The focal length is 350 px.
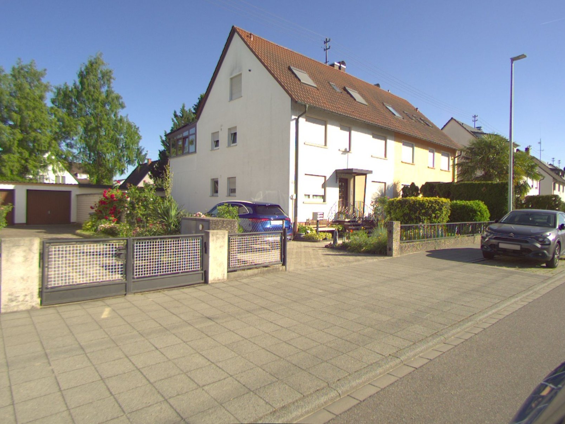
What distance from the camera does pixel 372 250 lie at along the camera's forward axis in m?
11.4

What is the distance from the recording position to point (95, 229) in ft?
49.1

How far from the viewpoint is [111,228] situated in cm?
1355

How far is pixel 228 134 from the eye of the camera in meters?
19.6

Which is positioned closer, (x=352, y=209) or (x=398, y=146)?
(x=352, y=209)

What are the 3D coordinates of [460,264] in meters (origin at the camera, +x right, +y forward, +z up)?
(4.65, 9.34, -1.31)

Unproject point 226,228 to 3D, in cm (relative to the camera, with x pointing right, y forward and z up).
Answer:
(-109, 680, -30)

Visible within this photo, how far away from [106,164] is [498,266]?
38.3 metres

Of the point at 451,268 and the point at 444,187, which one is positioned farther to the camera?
the point at 444,187

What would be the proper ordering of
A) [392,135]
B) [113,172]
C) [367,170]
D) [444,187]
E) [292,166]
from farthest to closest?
[113,172], [392,135], [444,187], [367,170], [292,166]

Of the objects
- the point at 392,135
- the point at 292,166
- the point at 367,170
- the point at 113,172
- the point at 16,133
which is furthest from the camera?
the point at 113,172

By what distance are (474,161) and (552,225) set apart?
1209cm

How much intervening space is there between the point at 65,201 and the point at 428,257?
2221 centimetres

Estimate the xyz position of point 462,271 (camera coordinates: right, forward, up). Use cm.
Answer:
(419, 834, -134)

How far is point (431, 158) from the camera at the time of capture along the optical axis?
25.3m

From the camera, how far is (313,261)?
940cm

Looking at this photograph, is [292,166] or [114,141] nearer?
[292,166]

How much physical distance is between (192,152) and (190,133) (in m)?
1.28

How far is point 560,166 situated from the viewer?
6479 cm

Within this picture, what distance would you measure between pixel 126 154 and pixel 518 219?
125 ft

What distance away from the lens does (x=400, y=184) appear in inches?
881

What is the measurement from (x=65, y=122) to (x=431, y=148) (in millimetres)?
35474

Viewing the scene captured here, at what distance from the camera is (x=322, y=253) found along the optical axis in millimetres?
10866
